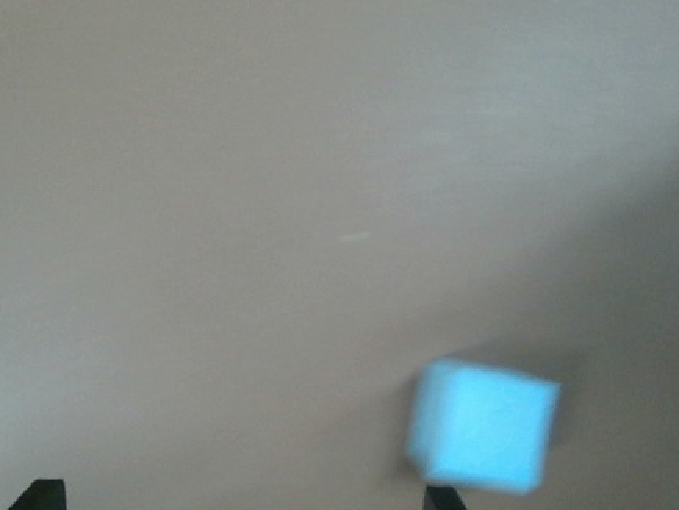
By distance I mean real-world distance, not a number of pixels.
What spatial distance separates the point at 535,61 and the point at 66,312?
357 millimetres

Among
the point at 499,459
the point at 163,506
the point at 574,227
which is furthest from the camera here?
the point at 574,227

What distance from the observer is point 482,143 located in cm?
41.9

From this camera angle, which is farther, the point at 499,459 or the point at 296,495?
the point at 296,495

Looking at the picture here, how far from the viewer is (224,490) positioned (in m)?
0.389

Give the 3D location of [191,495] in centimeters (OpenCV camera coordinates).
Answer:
(-9.8, 16.0, 38.8)

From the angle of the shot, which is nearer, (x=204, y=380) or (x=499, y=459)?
(x=499, y=459)

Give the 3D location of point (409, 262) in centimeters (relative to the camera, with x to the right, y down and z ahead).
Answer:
(4.5, 0.5, 41.0)

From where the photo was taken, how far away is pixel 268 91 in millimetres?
411

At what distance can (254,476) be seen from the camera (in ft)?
1.285

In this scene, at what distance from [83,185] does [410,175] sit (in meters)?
0.219

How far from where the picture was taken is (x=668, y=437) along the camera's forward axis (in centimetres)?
41.4

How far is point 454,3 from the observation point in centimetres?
42.4

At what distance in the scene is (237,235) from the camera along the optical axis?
40.2 centimetres

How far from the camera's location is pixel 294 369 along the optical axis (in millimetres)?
399

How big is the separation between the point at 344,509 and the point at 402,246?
179mm

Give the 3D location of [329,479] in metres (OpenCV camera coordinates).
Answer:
(-0.007, 0.149, 0.395)

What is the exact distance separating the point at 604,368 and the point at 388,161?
19.8cm

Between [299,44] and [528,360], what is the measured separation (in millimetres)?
260

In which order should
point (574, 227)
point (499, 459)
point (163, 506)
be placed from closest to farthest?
point (499, 459), point (163, 506), point (574, 227)

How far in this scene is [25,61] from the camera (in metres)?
0.399

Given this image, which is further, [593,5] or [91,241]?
[593,5]
